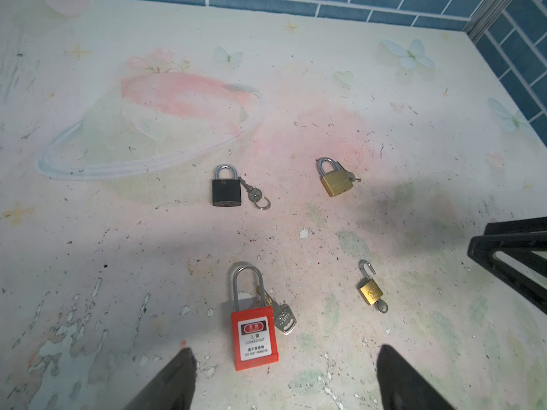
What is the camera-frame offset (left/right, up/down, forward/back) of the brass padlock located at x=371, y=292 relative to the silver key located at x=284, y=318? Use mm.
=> right by 99 millimetres, up by 18 millimetres and forward by 24 millimetres
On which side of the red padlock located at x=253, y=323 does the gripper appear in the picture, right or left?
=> right
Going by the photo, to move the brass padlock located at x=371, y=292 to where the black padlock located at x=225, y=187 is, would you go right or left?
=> left
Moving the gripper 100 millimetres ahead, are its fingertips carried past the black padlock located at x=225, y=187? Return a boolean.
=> false
